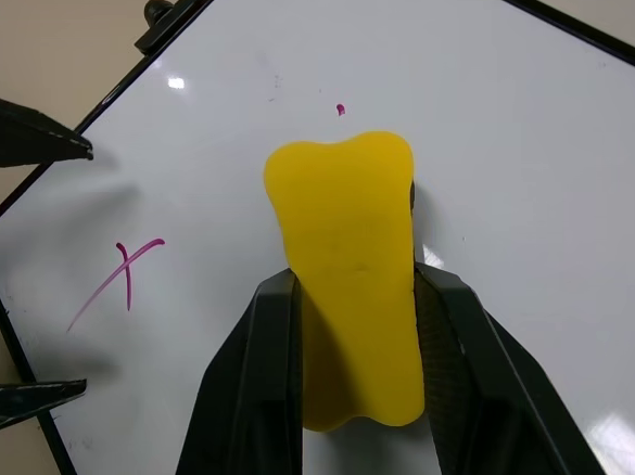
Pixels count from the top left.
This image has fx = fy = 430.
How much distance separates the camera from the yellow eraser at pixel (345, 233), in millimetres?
Looks like 94 millimetres.

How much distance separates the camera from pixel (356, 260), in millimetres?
Looks like 92 millimetres.

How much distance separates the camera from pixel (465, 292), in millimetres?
Looks like 78 millimetres.

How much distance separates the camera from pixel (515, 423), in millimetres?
Looks like 61 millimetres.

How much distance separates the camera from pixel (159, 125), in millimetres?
Looks like 158 millimetres.

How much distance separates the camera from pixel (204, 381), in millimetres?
Looks like 67 millimetres.

